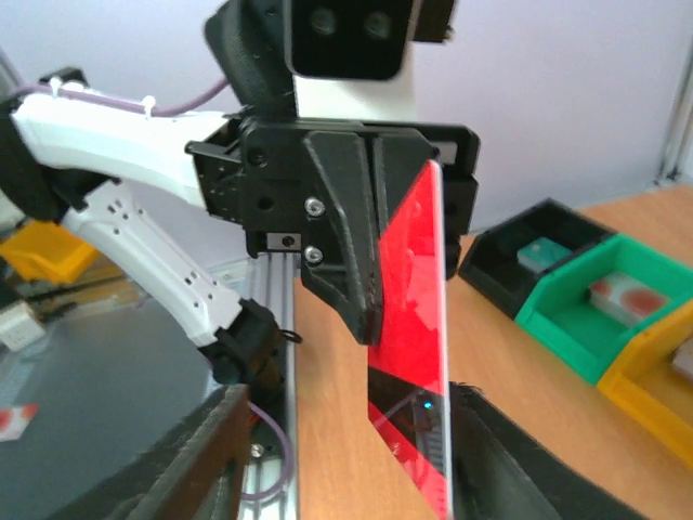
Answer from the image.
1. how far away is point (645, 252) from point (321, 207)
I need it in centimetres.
I'd say 53.8 centimetres.
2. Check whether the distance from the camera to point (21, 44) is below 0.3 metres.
no
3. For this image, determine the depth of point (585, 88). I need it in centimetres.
Roughly 68.1 centimetres.
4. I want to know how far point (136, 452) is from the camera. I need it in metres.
Roughly 0.554 metres.
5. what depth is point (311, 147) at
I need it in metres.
Around 0.151 metres.
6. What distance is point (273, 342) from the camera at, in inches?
20.6 inches, roughly.
